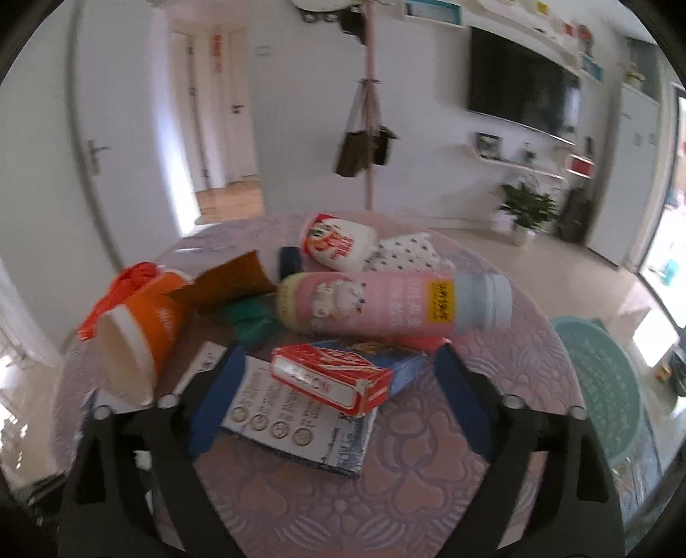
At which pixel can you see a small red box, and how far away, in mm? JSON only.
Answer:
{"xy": [335, 378], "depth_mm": 116}

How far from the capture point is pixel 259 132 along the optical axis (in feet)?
4.605

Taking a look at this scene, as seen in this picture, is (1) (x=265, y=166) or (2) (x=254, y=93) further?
(1) (x=265, y=166)

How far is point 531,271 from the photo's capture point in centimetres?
145.6

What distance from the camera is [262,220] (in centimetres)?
38.1

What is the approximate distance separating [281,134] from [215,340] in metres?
1.542

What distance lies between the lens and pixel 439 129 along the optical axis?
1402mm

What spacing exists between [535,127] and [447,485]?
2.121 m

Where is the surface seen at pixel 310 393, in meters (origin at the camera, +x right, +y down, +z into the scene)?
(-0.016, 0.056, 0.121)

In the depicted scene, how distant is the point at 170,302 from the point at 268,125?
1.562 m

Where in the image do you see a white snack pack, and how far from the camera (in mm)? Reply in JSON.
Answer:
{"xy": [339, 245], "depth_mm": 275}

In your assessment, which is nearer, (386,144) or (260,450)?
(260,450)

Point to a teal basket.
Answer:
[600,378]

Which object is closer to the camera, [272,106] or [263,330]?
[263,330]

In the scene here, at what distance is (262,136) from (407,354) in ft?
5.433

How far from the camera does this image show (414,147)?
148.9 centimetres

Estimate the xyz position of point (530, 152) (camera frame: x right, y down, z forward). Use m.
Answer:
(1.400, -0.949, 1.431)

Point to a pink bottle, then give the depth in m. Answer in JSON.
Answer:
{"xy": [386, 301], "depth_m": 0.171}

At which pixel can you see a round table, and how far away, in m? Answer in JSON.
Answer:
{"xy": [429, 494], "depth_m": 0.120}

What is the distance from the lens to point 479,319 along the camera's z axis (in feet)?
0.491

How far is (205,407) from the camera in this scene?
6.8 centimetres

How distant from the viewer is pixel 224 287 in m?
0.188
